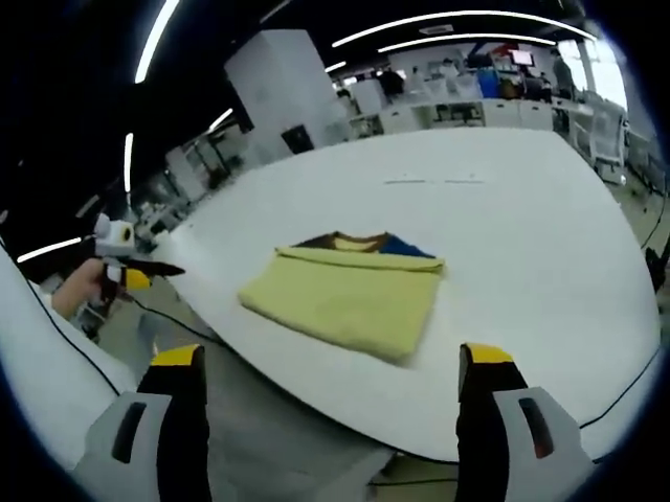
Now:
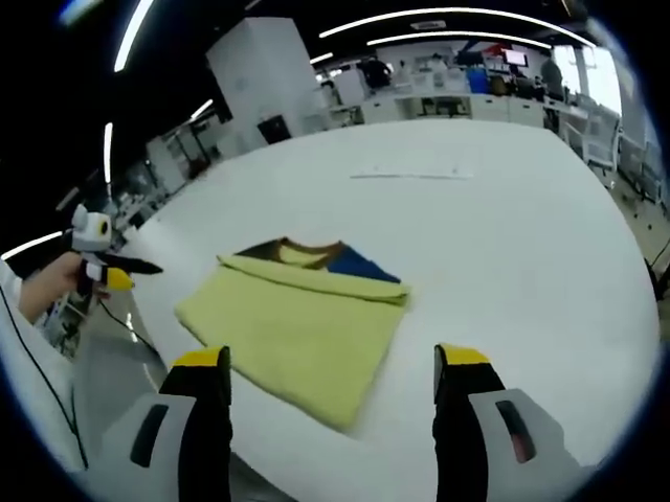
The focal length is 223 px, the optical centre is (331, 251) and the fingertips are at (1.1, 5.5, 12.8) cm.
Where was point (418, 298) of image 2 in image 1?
[451, 270]
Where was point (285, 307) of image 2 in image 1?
[346, 282]
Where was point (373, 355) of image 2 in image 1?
[420, 308]
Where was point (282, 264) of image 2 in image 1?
[337, 250]
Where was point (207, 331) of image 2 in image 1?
[276, 309]
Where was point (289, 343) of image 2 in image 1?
[354, 306]
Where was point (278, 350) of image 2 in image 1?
[346, 313]
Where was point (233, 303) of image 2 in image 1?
[299, 284]
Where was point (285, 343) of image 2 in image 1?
[350, 307]
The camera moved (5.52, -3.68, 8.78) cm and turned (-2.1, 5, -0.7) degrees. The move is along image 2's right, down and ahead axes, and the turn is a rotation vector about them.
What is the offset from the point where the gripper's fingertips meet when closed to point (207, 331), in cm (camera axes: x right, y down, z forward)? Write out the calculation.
Same point in image 1: (276, 309)
Lens distortion: too large to triangulate
Depth ≈ 28.6 cm
Right of the camera ≈ -18.8 cm
Down from the camera ≈ 12.1 cm
From the fingertips = (right, down, depth) - fingertips = (-18.8, 12.1, 28.6) - (1.1, 5.5, 12.8) = (-19.9, 6.6, 15.8) cm
Between the fingers? no
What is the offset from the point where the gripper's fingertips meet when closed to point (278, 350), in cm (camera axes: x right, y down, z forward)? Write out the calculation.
Same point in image 1: (346, 313)
Lens distortion: too large to triangulate
Depth ≈ 23.6 cm
Right of the camera ≈ -6.1 cm
Down from the camera ≈ 11.5 cm
From the fingertips = (right, down, depth) - fingertips = (-6.1, 11.5, 23.6) - (1.1, 5.5, 12.8) = (-7.2, 6.0, 10.8) cm
Between the fingers? no
